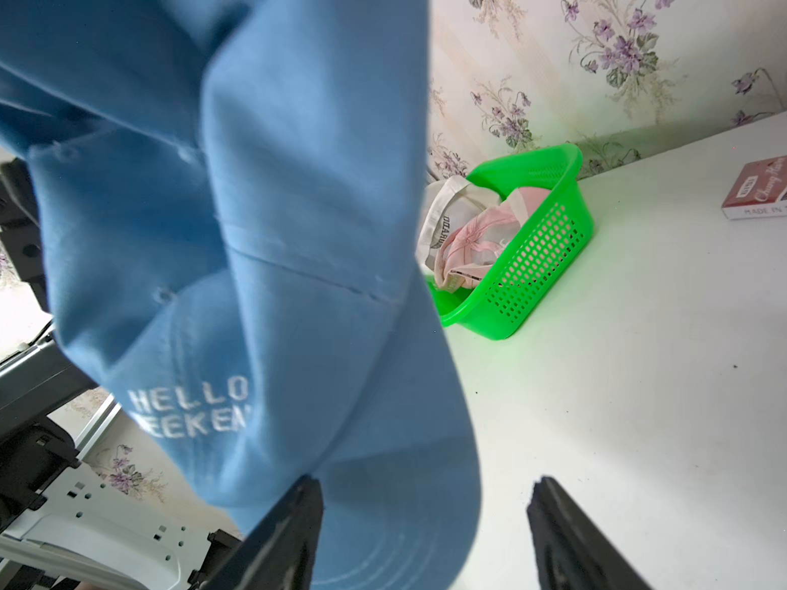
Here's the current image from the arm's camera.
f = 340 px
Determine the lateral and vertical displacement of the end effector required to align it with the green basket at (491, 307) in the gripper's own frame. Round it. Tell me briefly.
You'd move 8 cm to the right and 10 cm down.
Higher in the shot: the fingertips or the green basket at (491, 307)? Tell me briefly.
In the shot, the green basket at (491, 307) appears higher than the fingertips.
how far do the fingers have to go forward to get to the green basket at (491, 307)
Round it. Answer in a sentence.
Measured along the approach axis, the fingertips are short of the green basket at (491, 307) by 30 cm.
